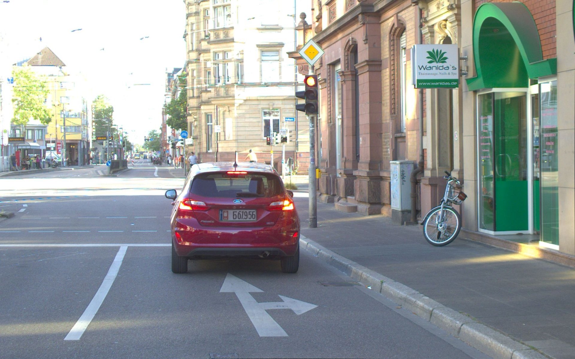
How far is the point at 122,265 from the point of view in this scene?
14.4 m

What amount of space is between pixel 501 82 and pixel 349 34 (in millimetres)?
11540

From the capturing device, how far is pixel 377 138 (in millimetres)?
23627

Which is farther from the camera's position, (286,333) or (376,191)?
(376,191)

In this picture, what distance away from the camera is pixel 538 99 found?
15738 mm

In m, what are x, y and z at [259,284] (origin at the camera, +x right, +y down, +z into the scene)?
(-0.32, 1.31, 12.50)

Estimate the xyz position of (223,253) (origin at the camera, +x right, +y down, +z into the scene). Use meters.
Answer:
(-0.77, 0.96, 12.85)

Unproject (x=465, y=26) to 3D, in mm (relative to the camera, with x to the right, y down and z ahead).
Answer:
(3070, -2535, 17530)

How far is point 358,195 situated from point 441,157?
7133 mm

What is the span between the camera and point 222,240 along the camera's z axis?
1291cm

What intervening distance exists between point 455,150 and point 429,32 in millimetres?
2481

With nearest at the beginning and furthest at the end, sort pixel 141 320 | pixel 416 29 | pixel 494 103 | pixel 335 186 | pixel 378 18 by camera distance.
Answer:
1. pixel 141 320
2. pixel 494 103
3. pixel 416 29
4. pixel 378 18
5. pixel 335 186

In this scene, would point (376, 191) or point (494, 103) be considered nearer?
point (494, 103)

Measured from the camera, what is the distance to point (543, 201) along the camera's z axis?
15697mm

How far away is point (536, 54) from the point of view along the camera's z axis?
13676 mm

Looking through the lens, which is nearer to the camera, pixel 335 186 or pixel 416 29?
pixel 416 29

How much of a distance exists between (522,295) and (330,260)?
520 cm

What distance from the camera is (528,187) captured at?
51.8 ft

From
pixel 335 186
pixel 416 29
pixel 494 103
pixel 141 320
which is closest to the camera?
pixel 141 320

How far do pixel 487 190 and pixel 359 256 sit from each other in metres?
2.77

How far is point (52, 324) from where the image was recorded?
368 inches

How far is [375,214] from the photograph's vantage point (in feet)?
77.0

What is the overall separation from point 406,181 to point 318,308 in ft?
33.1
